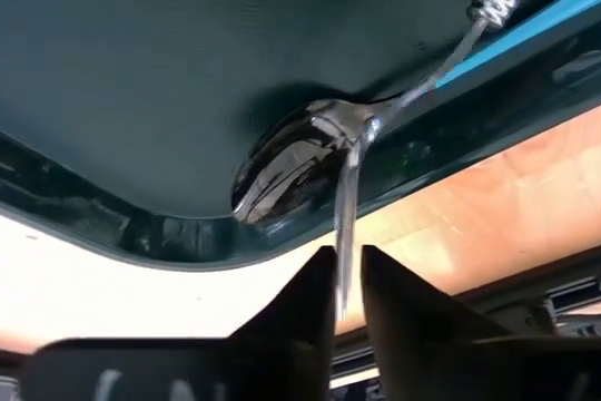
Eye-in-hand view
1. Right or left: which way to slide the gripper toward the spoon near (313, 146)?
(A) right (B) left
B
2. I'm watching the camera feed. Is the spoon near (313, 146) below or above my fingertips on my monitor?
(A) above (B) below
A
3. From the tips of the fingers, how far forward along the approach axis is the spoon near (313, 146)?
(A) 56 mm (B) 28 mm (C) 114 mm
A
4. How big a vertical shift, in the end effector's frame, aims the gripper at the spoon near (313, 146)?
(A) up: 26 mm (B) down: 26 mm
A
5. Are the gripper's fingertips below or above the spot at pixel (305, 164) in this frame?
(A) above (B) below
B
